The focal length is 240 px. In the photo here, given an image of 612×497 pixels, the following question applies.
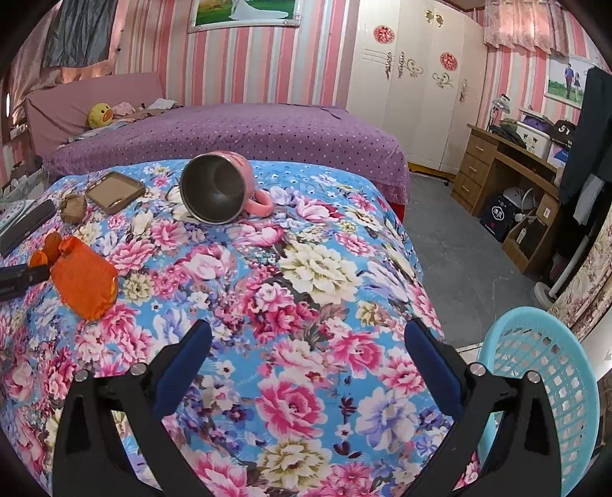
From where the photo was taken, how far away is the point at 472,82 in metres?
1.58

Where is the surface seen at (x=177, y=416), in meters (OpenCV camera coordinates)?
(-0.072, 0.092, 0.093)

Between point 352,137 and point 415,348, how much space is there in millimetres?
908

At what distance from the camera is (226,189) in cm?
24.8

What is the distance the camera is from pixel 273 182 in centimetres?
31.3

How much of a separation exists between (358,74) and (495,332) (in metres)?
2.29

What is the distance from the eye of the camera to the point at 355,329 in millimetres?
155

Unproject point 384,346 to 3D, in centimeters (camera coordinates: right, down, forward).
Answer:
(5.3, 6.4, 14.5)

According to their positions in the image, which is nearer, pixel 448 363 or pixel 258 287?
pixel 448 363

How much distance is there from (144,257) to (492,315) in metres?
1.20

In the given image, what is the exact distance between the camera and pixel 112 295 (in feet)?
0.46

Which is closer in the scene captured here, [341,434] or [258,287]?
[341,434]

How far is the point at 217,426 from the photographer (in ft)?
0.31

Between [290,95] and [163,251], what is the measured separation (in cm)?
274.6

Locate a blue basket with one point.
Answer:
(566,381)

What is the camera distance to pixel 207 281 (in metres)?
0.18

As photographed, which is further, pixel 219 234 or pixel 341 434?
pixel 219 234

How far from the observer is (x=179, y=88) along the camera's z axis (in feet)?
6.71
